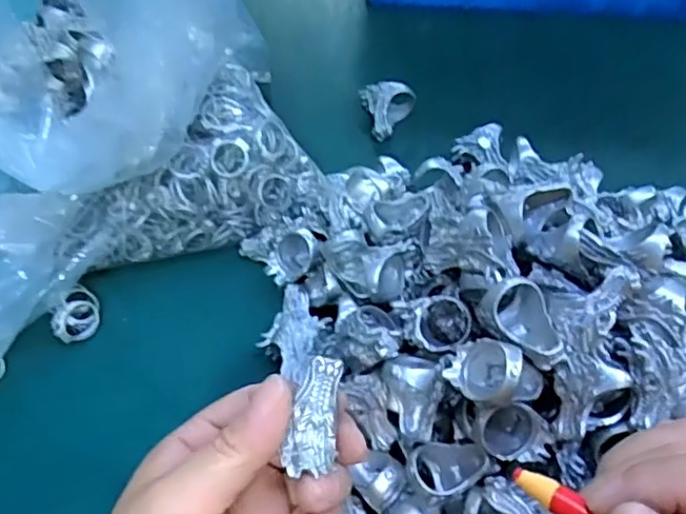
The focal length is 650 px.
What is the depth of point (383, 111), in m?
0.428
